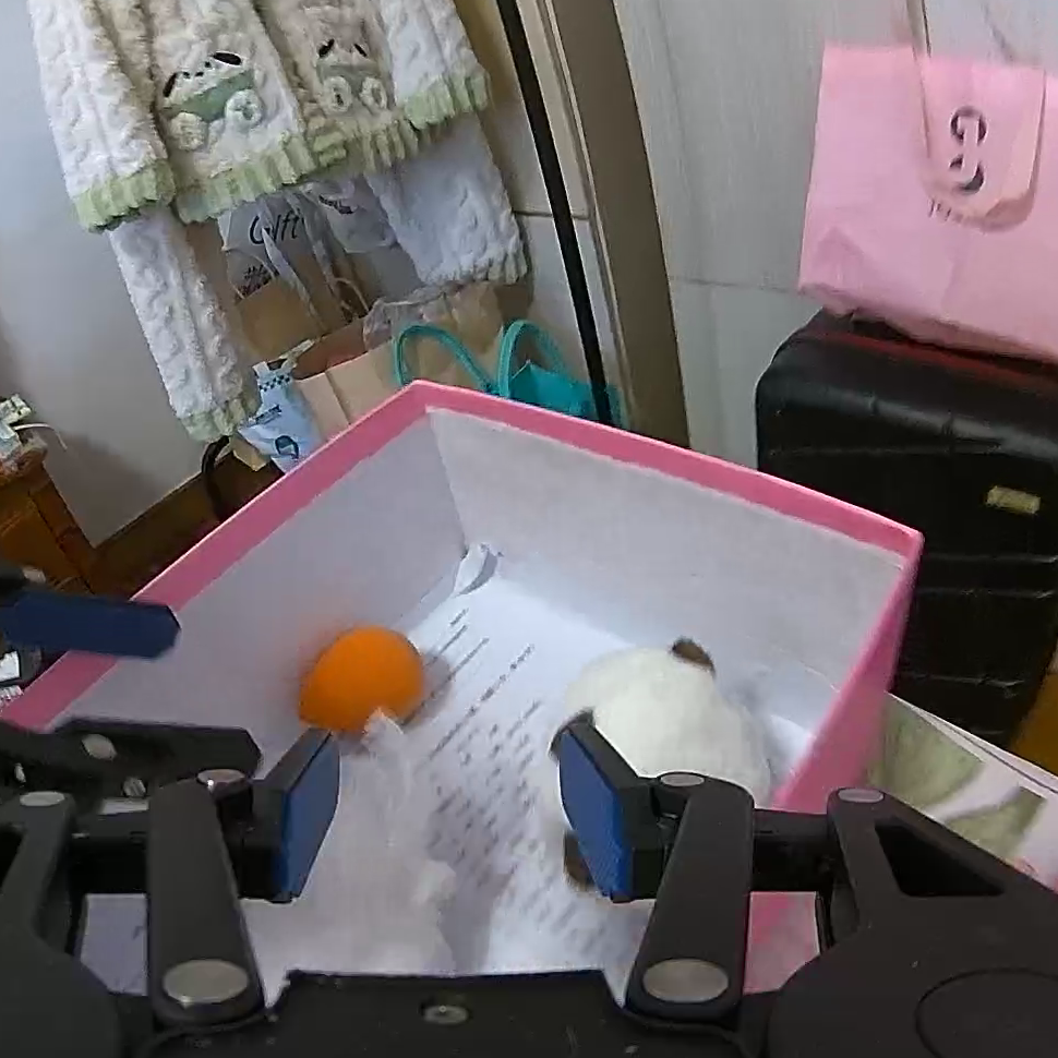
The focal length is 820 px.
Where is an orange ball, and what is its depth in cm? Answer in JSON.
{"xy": [368, 673], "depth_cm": 31.3}
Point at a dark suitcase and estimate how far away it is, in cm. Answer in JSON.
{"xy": [992, 456], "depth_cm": 58.1}
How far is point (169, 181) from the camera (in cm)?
82.3
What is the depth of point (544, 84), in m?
0.983
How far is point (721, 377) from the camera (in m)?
1.001
